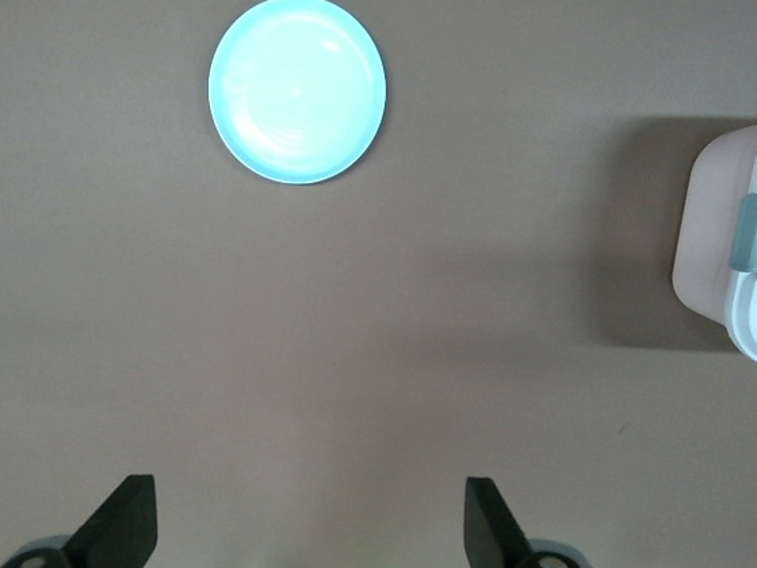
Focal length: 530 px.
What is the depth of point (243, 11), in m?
0.55
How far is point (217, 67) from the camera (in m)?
0.54
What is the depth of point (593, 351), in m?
0.61
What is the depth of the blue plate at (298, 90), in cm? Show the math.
True size ≈ 18.6 cm
Opposite edges: (209, 89), (386, 89)
Size in pixels = 386 - 209 = 177 px
Depth = focal length × true size / size in pixels = 530 × 18.6 / 177 = 55.7 cm
